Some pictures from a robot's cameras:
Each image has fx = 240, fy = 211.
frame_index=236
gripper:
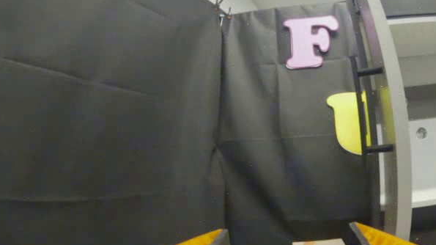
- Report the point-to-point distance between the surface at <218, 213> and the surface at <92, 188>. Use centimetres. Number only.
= 58.5
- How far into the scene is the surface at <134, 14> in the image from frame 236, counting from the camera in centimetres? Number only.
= 83.3
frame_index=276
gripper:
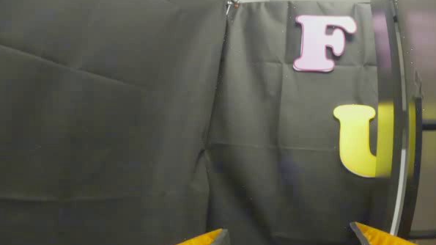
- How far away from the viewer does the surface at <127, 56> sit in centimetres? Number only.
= 71.7
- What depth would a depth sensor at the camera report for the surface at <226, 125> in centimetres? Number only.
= 99.6
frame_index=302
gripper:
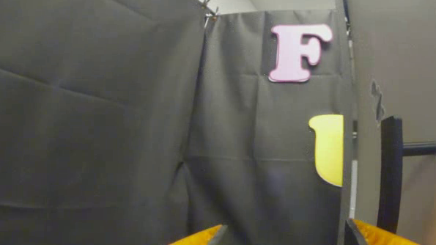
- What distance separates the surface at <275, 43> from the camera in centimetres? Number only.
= 104.1
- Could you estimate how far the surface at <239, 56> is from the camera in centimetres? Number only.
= 108.9
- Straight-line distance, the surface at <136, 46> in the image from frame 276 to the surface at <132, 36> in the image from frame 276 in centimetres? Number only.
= 4.4
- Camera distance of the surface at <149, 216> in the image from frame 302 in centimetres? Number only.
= 81.4
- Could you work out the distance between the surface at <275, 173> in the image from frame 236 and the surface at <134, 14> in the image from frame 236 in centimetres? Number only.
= 97.5
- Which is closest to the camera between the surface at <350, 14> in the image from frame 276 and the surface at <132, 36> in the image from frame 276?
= surface at <132, 36> in the image from frame 276
